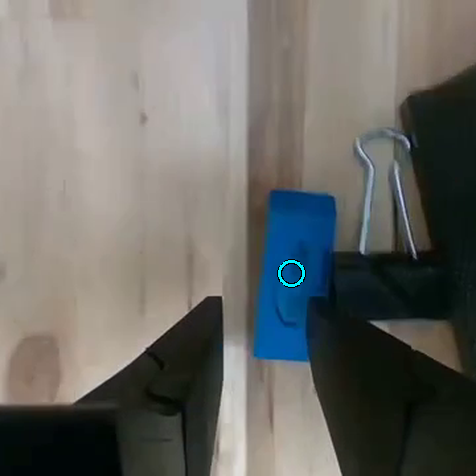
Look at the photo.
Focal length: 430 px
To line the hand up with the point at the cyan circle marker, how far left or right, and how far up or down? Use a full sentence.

To face the point at the cyan circle marker head-on, the hand should translate 0.7 cm right and 0.4 cm up.

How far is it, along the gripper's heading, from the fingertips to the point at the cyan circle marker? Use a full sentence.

Projected onto the approach axis, the distance from the fingertips to the point at the cyan circle marker comes to 1.5 cm.

